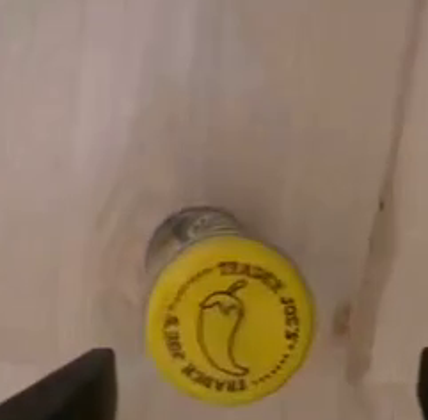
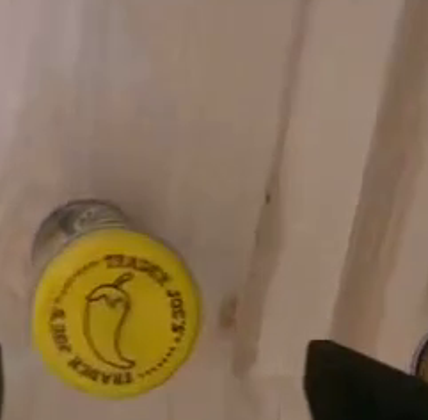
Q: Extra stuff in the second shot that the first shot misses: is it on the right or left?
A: right
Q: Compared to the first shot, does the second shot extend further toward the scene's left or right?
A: right
